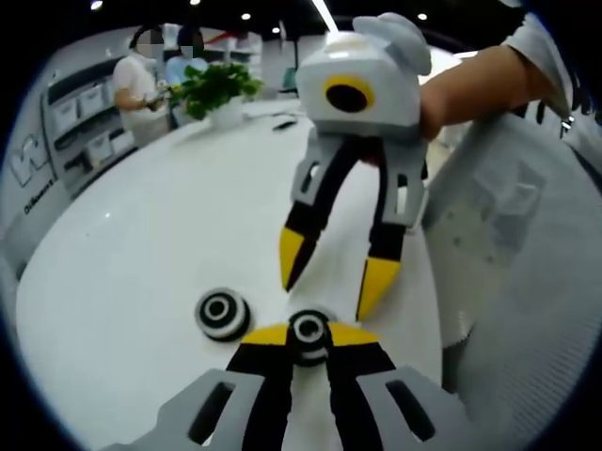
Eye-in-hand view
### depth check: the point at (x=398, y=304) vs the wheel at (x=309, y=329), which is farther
The point at (x=398, y=304)

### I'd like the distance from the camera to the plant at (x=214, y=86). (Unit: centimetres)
52 centimetres

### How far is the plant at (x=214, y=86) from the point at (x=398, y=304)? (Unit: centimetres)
79 centimetres

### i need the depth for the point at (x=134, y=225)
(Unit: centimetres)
24 centimetres

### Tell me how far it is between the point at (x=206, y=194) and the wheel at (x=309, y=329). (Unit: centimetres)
26 centimetres

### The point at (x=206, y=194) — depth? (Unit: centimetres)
29 centimetres

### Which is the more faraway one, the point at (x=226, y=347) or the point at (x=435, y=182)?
The point at (x=435, y=182)

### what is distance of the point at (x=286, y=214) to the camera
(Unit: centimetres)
24 centimetres

